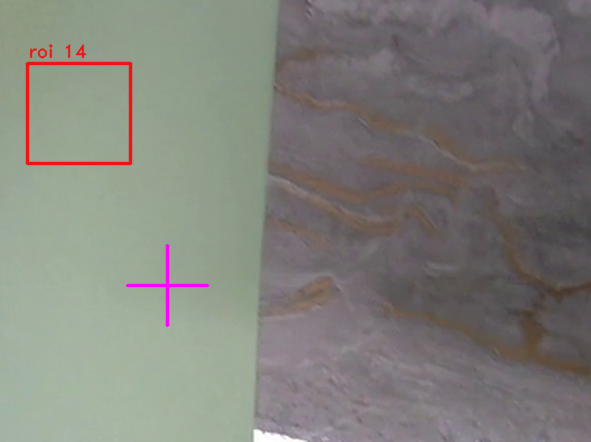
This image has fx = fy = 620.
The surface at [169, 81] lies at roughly 6.1 inches from the camera.
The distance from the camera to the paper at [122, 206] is 6.4 inches.
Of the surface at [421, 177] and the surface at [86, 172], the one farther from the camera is the surface at [86, 172].
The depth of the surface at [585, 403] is 4.7 inches.
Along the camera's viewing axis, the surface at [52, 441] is 7.1 inches out.
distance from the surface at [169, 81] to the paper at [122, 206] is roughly 1.4 inches
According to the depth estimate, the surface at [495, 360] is 4.9 inches from the camera.
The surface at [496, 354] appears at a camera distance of 4.9 inches.
